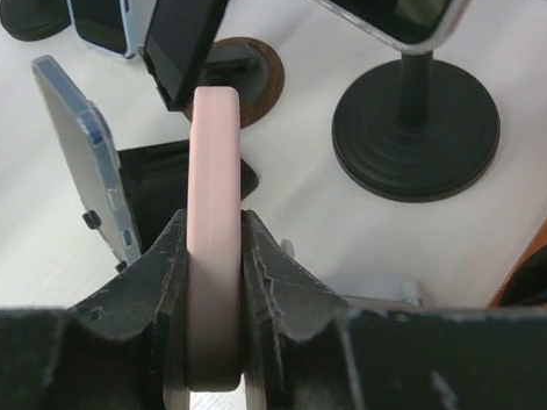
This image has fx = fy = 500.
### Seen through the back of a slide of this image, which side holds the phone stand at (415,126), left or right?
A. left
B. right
A

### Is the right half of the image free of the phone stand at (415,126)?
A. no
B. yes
A

